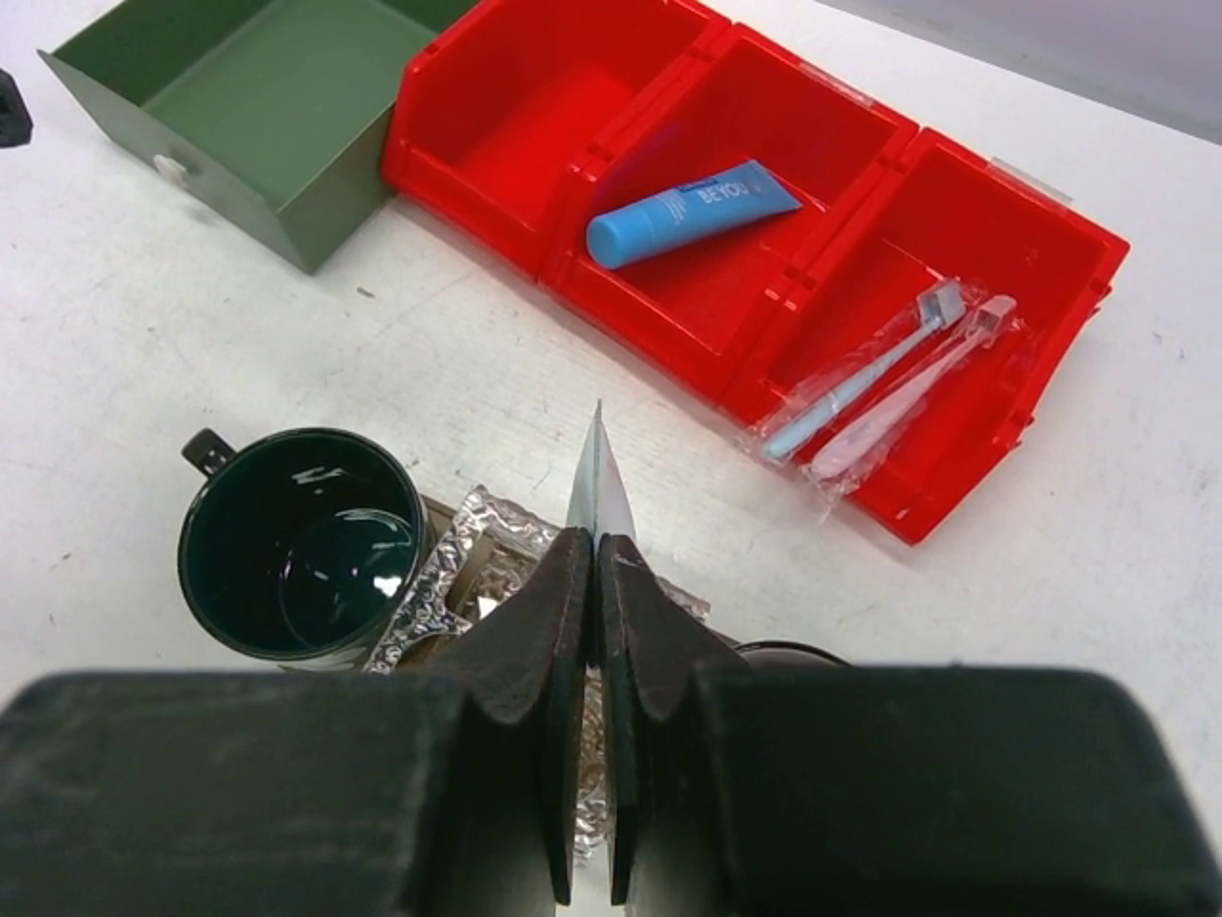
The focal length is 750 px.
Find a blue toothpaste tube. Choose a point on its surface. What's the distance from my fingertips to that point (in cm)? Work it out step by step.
Where the fingertips would meet: pixel (592, 551), depth ≈ 14.9 cm
Blue toothpaste tube: pixel (694, 211), depth ≈ 40.1 cm
Ahead = object depth - fingertip depth = 40.1 - 14.9 = 25.2 cm
Right of the fingertips ≈ 4.9 cm
Down from the fingertips ≈ -14.9 cm
Distance = sqrt(ahead^2 + right^2 + down^2) = sqrt(25.2^2 + 4.9^2 + (-14.9)^2) = 29.7 cm
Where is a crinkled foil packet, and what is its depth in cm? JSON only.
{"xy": [493, 543], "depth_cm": 27.6}
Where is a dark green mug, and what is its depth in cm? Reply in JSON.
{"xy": [302, 543], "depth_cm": 34.7}
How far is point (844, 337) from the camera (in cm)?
41.6
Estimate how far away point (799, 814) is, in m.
0.030
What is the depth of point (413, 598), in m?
0.268
